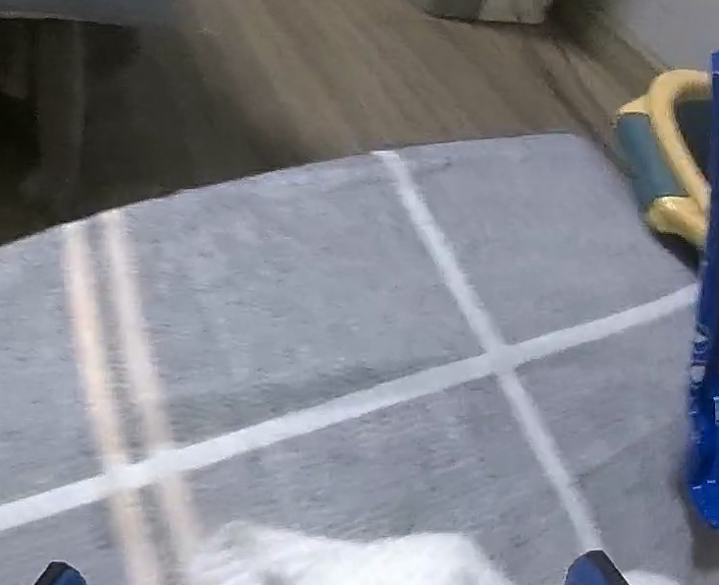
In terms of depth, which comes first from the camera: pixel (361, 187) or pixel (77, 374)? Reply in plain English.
Pixel (77, 374), it seems.
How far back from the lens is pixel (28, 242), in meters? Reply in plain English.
0.201 metres, roughly.
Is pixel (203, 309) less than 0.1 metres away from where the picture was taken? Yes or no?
no
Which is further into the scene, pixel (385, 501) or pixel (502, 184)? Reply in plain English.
The more distant is pixel (502, 184).
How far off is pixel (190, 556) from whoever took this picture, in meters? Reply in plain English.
0.149 metres from the camera.
